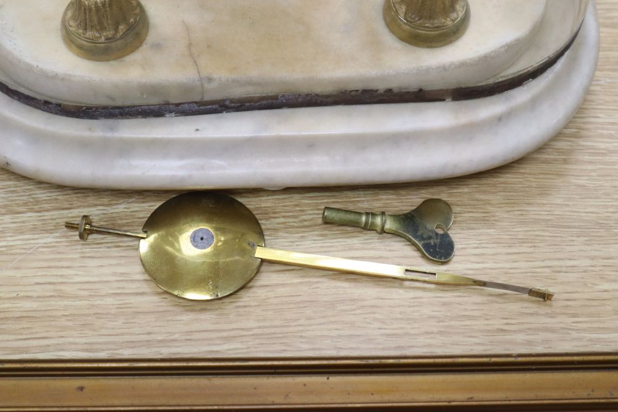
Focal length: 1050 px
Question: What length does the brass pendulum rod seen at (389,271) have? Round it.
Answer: 0.12 meters

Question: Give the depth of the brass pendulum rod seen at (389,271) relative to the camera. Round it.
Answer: 0.43 meters

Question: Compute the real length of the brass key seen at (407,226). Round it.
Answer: 0.05 meters

